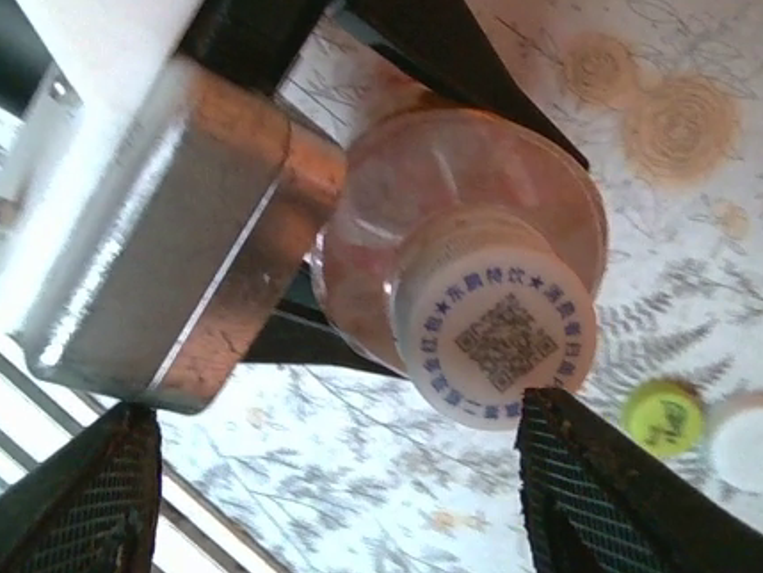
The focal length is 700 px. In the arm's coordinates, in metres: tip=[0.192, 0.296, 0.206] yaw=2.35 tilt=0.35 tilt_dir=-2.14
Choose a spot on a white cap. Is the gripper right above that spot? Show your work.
White cap: pixel (493, 317)
Spot straight below the gripper: (360, 309)
Gap right in the image: about 0.022 m
Gap up in the image: about 0.014 m
Image right, in the arm's axes = (cos(yaw), sin(yaw)) = (cos(2.35), sin(2.35)) = (-0.703, 0.711)
Image up, in the arm's axes = (-sin(yaw), cos(yaw)) = (-0.711, -0.703)
Move = gap right * image right + gap up * image up = 0.022 * (-0.703, 0.711) + 0.014 * (-0.711, -0.703) = (-0.025, 0.006) m
New position = tip + move = (0.192, 0.296) + (-0.025, 0.006) = (0.167, 0.302) m
Distance to move = sqrt((-0.025)^2 + 0.006^2) = 0.026 m
Lined up (within 0.02 m)? 0.026 >= 0.02, so no
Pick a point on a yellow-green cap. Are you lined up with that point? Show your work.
Yellow-green cap: pixel (664, 415)
Spot straight below the gripper: (360, 309)
Gap right in the image: about 0.121 m
Gap up in the image: about -0.086 m
Image right, in the arm's axes = (cos(yaw), sin(yaw)) = (cos(2.35), sin(2.35)) = (-0.703, 0.711)
Image up, in the arm's axes = (-sin(yaw), cos(yaw)) = (-0.711, -0.703)
Move = gap right * image right + gap up * image up = 0.121 * (-0.703, 0.711) + (-0.086) * (-0.711, -0.703) = (-0.024, 0.146) m
New position = tip + move = (0.192, 0.296) + (-0.024, 0.146) = (0.168, 0.442) m
Distance to move = sqrt((-0.024)^2 + 0.146^2) = 0.148 m
Lined up (within 0.02 m)? 0.148 >= 0.02, so no
